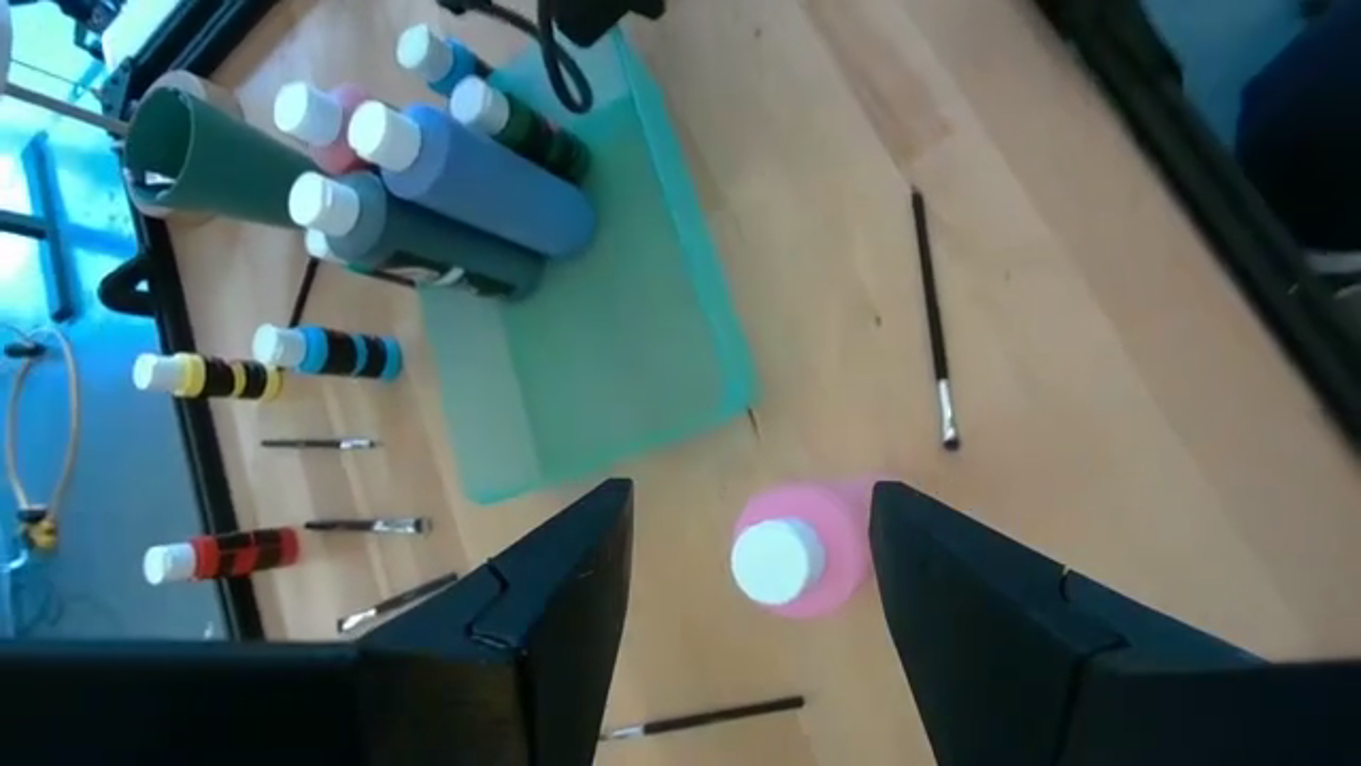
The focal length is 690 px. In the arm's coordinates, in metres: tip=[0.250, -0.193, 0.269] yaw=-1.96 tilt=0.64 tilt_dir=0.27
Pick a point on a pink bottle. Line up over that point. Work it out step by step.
Pink bottle: at (800, 535)
Going straight down, the gripper lands at: (931, 496)
Error right in the image ~ -0.026 m
Error up in the image ~ -0.012 m
Image right, in the arm's axes = (cos(yaw), sin(yaw)) = (cos(-1.96), sin(-1.96)) = (-0.379, -0.925)
Image up, in the arm's axes = (-sin(yaw), cos(yaw)) = (0.925, -0.379)
Move = error right * image right + error up * image up = -0.026 * (-0.379, -0.925) + (-0.012) * (0.925, -0.379) = (-0.001, 0.029) m
Goal = tip + move = (0.250, -0.193) + (-0.001, 0.029) = (0.249, -0.164) m
Length of the move = sqrt((-0.001)**2 + 0.029**2) = 0.029 m
Already lined up (within 0.02 m)? 0.029 >= 0.02, so no
